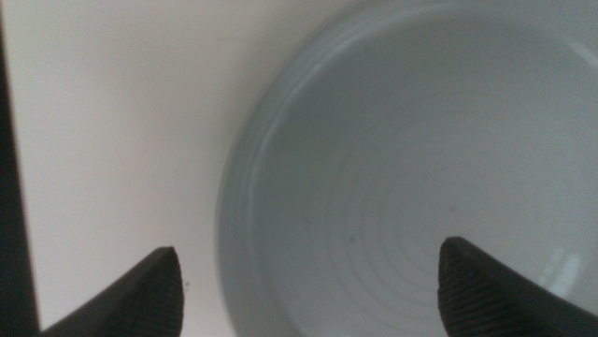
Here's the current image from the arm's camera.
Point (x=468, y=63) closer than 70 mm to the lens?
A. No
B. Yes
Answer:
A.
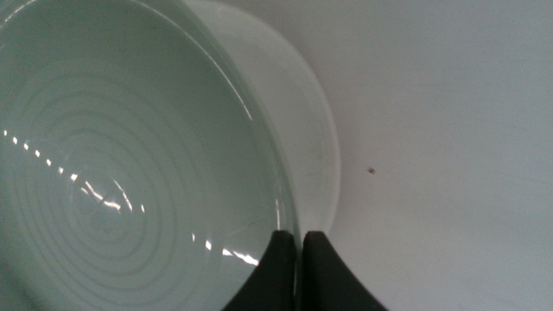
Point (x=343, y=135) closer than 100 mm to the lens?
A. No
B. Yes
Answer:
A.
